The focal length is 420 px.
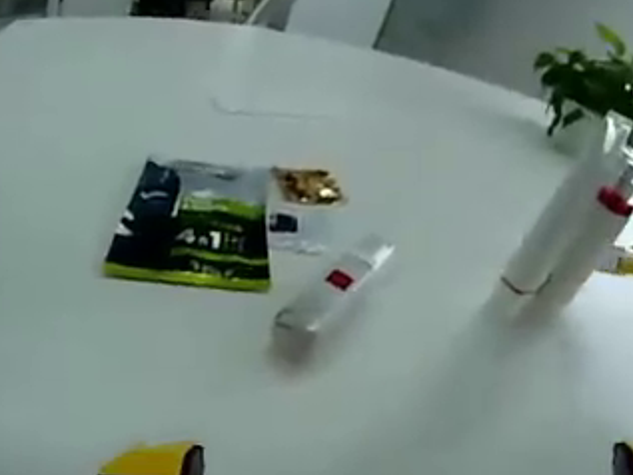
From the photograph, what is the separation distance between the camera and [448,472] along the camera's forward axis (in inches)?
7.88

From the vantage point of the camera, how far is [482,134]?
75.6 cm

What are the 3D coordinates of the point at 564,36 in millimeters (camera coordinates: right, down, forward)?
(1530, -1354, 2184)

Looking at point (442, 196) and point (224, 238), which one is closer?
point (224, 238)

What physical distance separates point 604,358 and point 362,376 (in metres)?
0.238

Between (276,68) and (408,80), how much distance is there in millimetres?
373

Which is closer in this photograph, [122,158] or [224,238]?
[224,238]

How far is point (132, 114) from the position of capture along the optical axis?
44.7 centimetres

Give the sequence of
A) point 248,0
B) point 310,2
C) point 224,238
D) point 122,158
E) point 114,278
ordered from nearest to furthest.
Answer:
point 114,278 < point 224,238 < point 122,158 < point 310,2 < point 248,0

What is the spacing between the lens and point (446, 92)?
980 millimetres

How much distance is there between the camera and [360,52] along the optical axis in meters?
1.075

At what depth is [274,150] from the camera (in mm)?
455

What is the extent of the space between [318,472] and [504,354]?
174mm

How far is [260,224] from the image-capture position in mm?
337

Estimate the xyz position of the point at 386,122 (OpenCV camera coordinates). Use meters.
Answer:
(0.104, -0.180, 0.638)

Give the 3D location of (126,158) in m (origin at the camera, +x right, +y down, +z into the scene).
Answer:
(-0.184, -0.075, 0.372)

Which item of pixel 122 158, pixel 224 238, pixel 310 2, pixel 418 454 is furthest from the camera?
pixel 310 2

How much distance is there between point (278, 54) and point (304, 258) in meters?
0.634

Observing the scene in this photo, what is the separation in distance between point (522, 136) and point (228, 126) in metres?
0.696

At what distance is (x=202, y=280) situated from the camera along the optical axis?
0.902 ft

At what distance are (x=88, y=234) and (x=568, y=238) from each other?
0.350 m

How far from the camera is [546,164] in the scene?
73.8cm
